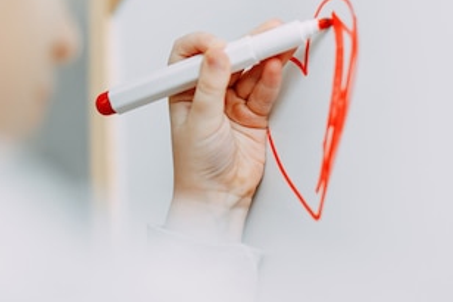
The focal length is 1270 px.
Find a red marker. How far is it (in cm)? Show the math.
Position in the image: (191, 65)
Endpoints: (97, 109), (333, 21)
Size in the image = sqrt((333 - 97)**2 + (109 - 21)**2) = 252 px
Real size ~ 12.8 cm
Distance from the camera = focal length * real size / size in the image = 1270 * 12.8 / 252 = 64.5 cm
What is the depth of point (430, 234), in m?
0.533
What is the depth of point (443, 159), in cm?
52.7
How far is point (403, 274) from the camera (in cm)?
54.6
